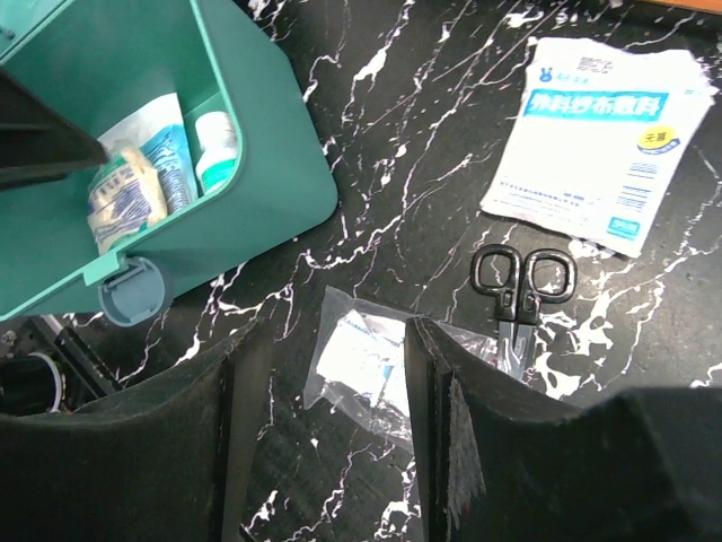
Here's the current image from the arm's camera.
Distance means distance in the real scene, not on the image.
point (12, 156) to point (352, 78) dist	21.5 cm
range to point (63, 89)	31.0 cm
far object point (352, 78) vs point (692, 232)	point (352, 78)
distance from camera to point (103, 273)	23.5 cm
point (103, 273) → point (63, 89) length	16.7 cm
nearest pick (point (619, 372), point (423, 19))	point (619, 372)
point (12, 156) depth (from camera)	21.8 cm
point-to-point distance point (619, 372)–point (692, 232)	8.7 cm
